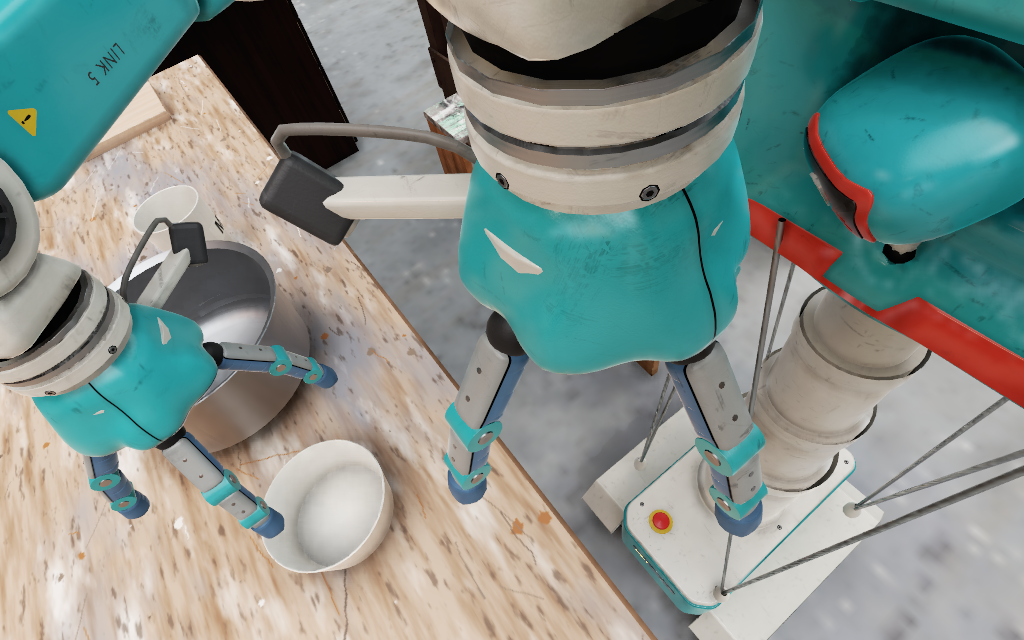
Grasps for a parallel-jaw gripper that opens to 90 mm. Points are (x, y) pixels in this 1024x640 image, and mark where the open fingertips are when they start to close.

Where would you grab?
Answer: [[364, 527], [398, 545]]

